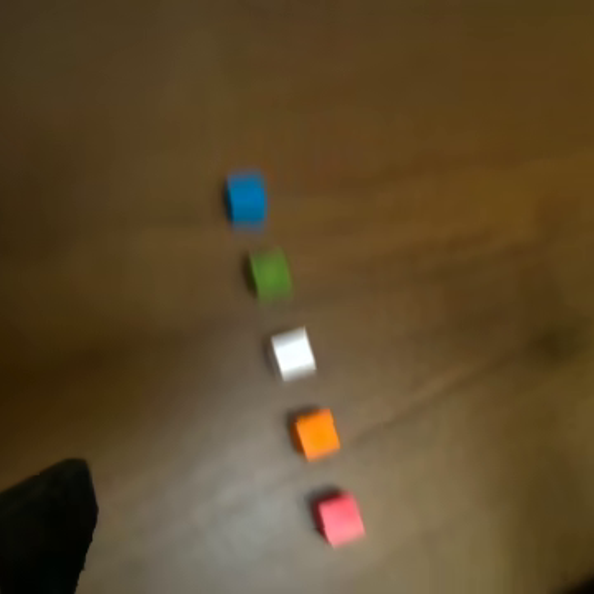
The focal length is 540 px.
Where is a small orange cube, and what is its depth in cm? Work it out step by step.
Position in the image: (314, 426)
Edges: (309, 412), (323, 457)
Span in the image = √((323 − 309)² + (457 − 412)²) = 47 px
True span ≈ 3.3 cm
Distance = focal length × true span / span in the image = 540 × 3.3 / 47 = 37.9 cm
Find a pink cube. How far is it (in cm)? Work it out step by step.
Position in the image: (340, 522)
Edges: (330, 497), (348, 542)
Span in the image = √((348 − 330)² + (542 − 497)²) = 48 px
True span ≈ 3.2 cm
Distance = focal length × true span / span in the image = 540 × 3.2 / 48 = 36.0 cm
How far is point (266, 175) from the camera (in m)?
0.443
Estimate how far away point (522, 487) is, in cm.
45.1
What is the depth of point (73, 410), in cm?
35.8
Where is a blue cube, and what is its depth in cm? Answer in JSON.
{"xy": [248, 200], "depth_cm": 40.6}
